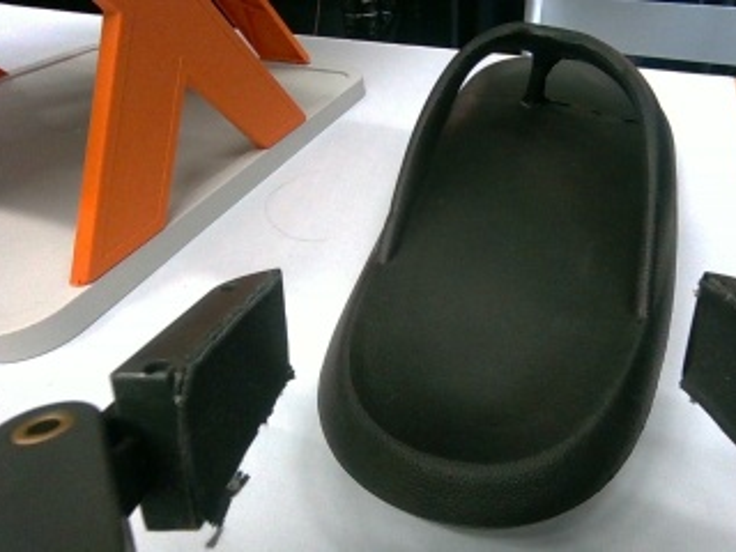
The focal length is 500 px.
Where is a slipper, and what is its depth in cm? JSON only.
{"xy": [493, 369], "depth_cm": 13.5}
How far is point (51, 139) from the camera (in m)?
0.268
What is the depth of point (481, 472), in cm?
10.7
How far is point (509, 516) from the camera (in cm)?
10.5
